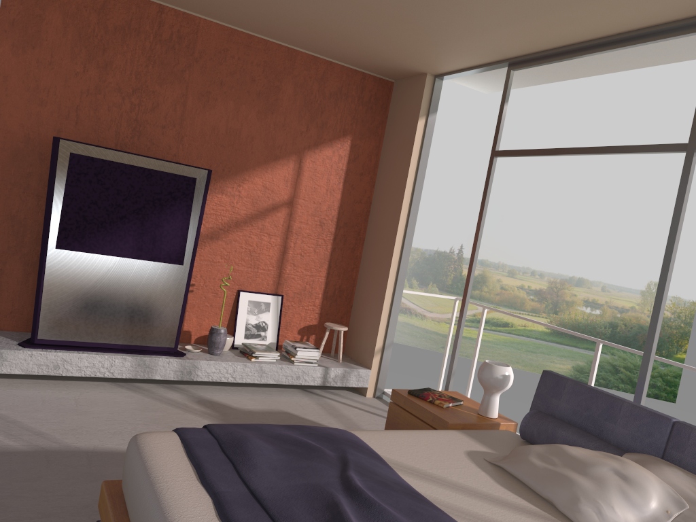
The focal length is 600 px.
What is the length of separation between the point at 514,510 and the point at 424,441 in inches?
28.0

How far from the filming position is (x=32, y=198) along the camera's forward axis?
480 centimetres

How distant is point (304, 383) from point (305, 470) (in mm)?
3152

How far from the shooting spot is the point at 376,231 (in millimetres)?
6103

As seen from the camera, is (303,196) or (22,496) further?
(303,196)

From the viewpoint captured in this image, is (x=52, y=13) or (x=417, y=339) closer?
(x=52, y=13)

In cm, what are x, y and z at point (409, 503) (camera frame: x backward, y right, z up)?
(-228, 23, -92)

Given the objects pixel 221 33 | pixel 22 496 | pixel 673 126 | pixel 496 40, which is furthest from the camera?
pixel 673 126

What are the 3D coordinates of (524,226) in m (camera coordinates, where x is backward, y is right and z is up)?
(-21.86, 6.40, 1.24)

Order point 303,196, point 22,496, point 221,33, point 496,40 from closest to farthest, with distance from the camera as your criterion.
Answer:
1. point 22,496
2. point 496,40
3. point 221,33
4. point 303,196

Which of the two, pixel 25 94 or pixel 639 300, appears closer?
pixel 25 94

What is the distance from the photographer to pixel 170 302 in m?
4.96

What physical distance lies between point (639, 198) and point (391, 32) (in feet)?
62.7

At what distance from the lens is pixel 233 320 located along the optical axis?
18.8 ft

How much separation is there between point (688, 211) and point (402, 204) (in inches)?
742

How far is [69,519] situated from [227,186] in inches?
130

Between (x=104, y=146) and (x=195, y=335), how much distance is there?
1.84 m

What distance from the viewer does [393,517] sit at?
2.08 m

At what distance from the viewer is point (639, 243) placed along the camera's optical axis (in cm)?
2115

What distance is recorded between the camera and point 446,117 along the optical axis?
73.3 feet

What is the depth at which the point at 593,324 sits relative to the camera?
846 inches

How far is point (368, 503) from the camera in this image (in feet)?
7.06

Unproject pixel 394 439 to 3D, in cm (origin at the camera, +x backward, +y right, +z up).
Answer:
(-306, 24, -90)
